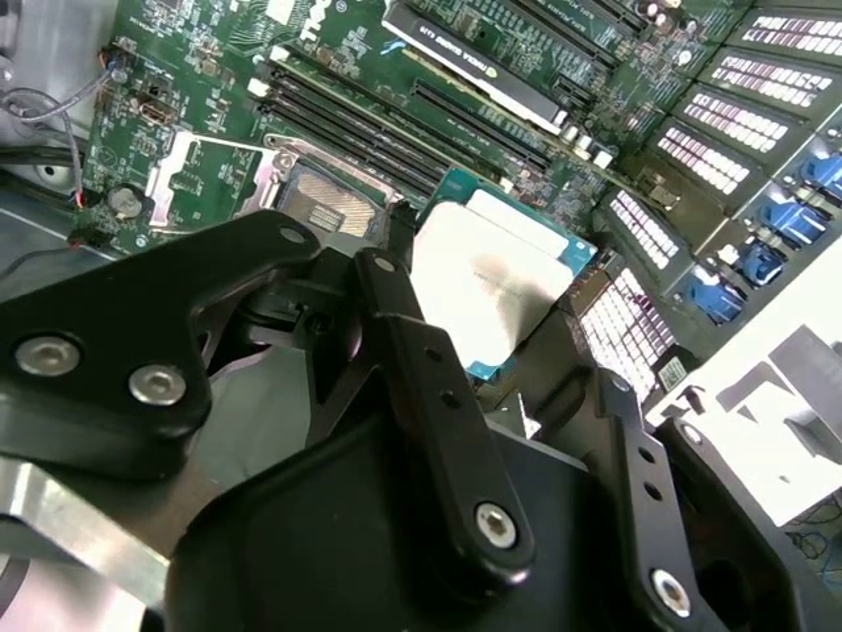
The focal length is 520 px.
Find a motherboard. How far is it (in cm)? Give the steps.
Pixel: (253, 104)
Opposite edges: (94, 126), (655, 126)
Size in pixels = 655 - 94 = 561 px
Physical size ≈ 32.3 cm
Distance = focal length * physical size / size in pixels = 520 * 32.3 / 561 = 29.9 cm
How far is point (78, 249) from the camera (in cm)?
32.7
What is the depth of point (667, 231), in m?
0.242
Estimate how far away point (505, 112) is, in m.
0.224
